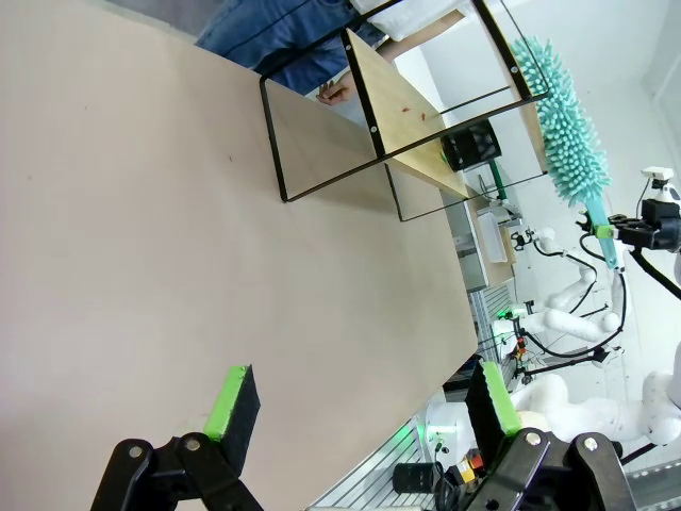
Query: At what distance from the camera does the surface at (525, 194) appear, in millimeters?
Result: I'd estimate 3230 millimeters.
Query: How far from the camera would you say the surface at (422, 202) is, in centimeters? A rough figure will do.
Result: The surface at (422, 202) sits about 101 centimeters away.
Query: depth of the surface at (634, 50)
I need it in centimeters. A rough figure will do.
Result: Depth: 214 centimeters.
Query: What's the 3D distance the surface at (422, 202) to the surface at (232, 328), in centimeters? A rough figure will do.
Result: Estimated: 75 centimeters.
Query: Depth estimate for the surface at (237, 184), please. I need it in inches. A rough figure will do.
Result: The camera is 18 inches from the surface at (237, 184).
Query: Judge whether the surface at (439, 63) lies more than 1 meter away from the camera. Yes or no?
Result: yes
